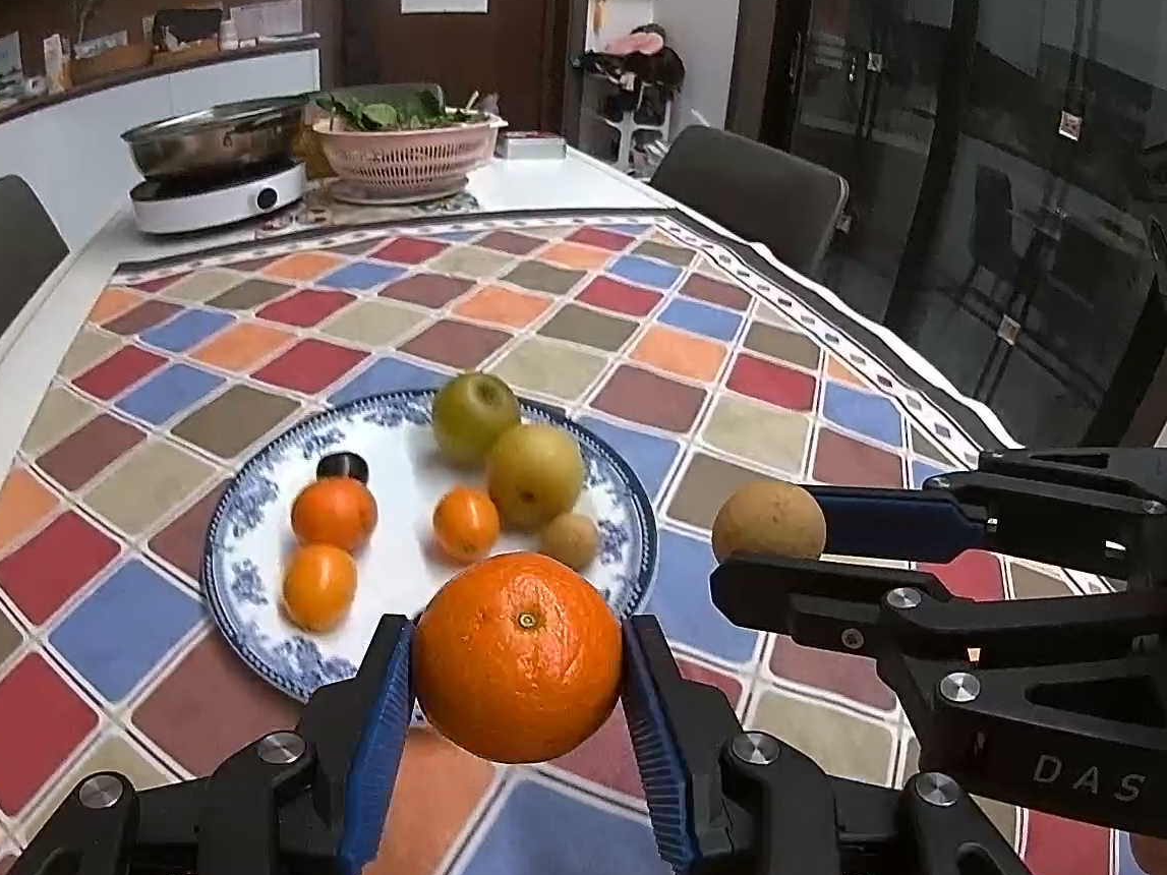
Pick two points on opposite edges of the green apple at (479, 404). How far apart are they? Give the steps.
Actual size ≈ 4.9 cm
Edge pixels: (439, 447), (503, 381)
Size in pixels = √((503 - 439)² + (447 - 381)²) = 92 px
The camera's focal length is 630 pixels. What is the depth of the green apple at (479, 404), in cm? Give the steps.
Distance = focal length · actual size / size in pixels = 630 · 4.9 / 92 = 33.6 cm
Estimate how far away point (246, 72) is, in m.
1.432
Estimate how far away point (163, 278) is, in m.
0.567
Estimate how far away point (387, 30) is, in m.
1.826
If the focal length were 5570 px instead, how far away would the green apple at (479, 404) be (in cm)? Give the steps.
Distance = focal length · actual size / size in pixels = 5570 · 4.9 / 92 = 296.7 cm
